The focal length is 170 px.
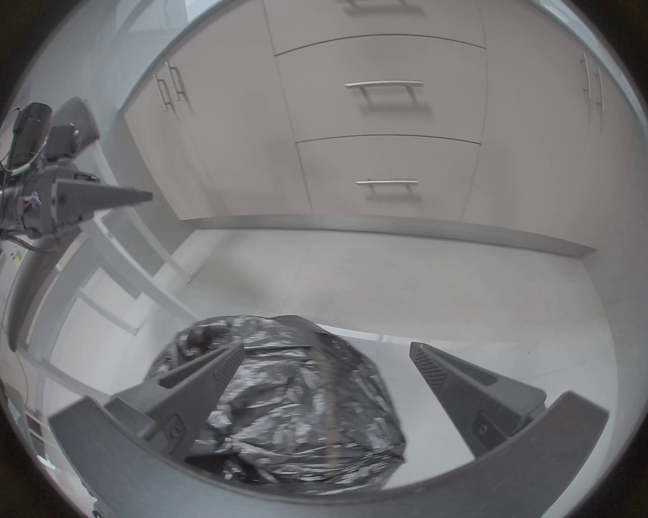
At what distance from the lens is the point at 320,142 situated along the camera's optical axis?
384mm

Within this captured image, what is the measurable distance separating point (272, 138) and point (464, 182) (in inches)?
20.02

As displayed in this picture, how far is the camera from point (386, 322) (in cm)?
38.6

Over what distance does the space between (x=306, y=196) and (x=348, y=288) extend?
301 mm

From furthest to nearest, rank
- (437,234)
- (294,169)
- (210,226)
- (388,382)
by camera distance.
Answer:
1. (210,226)
2. (437,234)
3. (294,169)
4. (388,382)

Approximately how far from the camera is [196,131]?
40.9cm

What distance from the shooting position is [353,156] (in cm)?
39.0

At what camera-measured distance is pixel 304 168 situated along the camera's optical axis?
0.447 meters

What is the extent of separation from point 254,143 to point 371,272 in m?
0.502

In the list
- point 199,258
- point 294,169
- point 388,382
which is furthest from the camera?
point 199,258

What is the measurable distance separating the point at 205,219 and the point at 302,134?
748 mm

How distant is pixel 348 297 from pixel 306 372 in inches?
13.19

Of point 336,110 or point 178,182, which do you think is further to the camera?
point 178,182

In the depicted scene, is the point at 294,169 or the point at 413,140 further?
the point at 294,169

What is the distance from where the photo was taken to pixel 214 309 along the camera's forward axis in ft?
1.605

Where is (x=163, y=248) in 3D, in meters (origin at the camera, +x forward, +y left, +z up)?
(0.481, 0.566, 0.035)

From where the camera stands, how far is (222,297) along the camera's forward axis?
51.8cm

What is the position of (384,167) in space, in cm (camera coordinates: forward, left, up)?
(38.9, -15.1, 22.4)

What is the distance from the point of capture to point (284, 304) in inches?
18.46

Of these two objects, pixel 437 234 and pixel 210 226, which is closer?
pixel 437 234

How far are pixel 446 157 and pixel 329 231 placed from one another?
451mm

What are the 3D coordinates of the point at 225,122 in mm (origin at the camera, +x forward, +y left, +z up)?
(380, 282, 389)

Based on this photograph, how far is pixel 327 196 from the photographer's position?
49.6 centimetres
